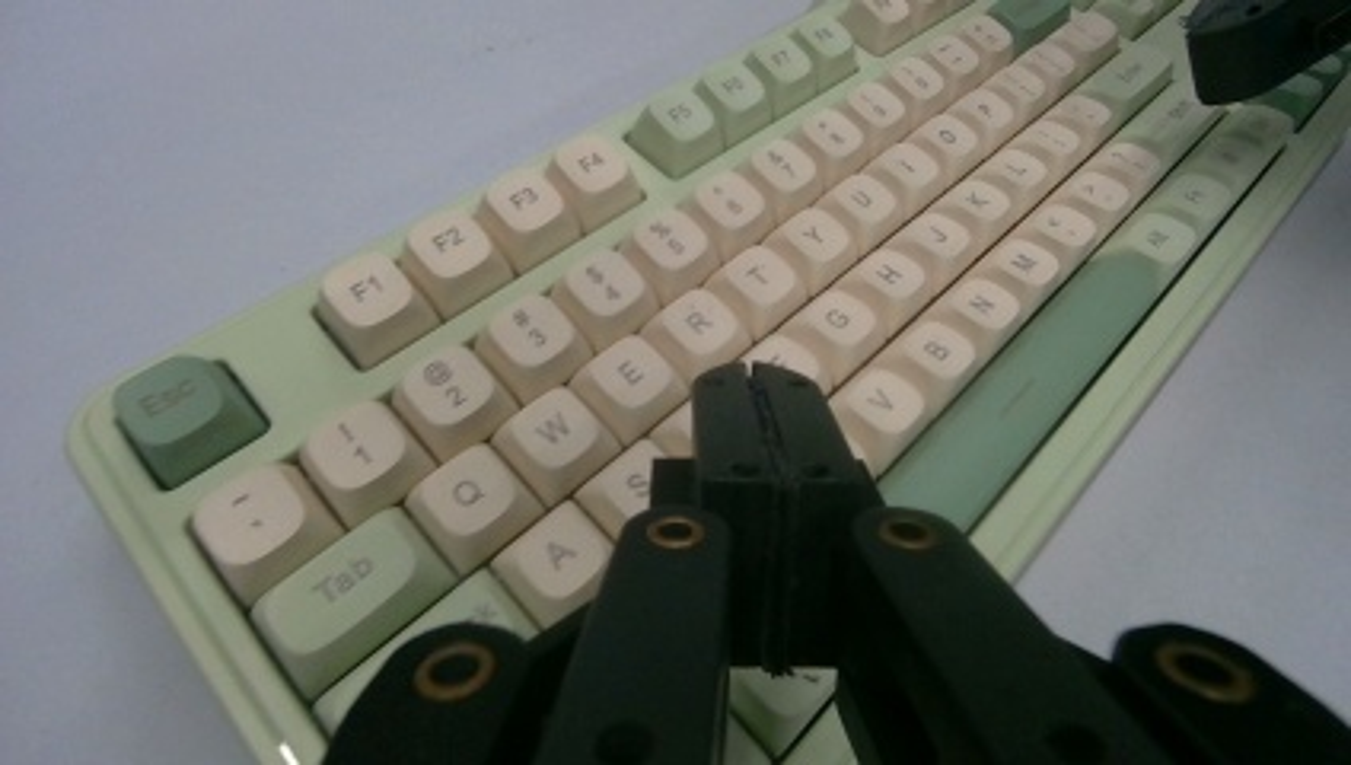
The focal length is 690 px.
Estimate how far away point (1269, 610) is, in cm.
14.9
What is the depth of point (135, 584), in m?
0.14
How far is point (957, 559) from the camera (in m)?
0.07
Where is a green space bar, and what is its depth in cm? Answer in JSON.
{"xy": [951, 476], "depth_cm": 13.2}
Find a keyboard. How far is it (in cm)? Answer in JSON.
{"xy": [935, 208], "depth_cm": 17.2}
